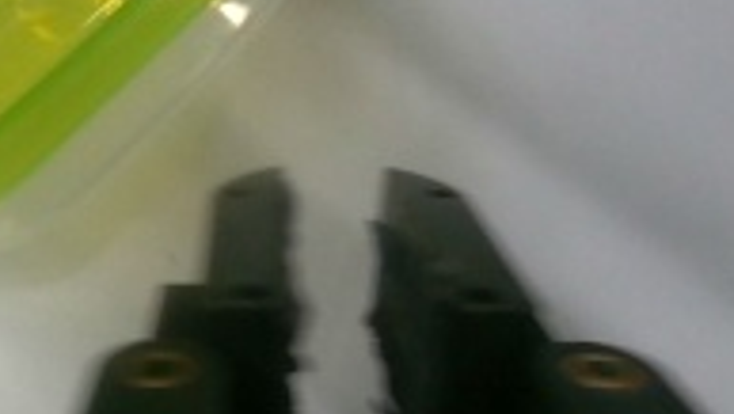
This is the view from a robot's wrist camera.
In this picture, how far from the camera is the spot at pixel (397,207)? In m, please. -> Somewhere near 0.098 m.
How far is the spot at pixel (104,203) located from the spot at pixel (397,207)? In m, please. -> About 0.071 m.
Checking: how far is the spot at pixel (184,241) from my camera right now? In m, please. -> 0.145 m from the camera.
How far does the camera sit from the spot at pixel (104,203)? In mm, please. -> That's 147 mm.
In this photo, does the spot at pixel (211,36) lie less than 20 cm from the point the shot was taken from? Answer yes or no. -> Yes.
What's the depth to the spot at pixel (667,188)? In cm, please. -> Around 15.5 cm.
